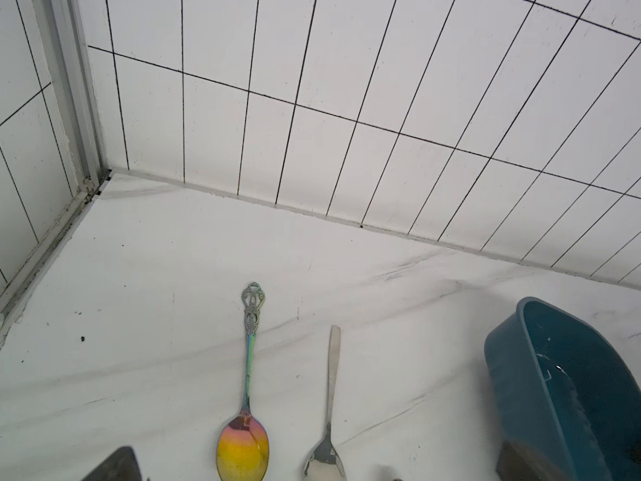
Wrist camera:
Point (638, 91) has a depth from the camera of 43.4 cm.
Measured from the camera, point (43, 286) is 35.3 cm away.
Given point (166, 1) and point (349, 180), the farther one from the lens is point (349, 180).
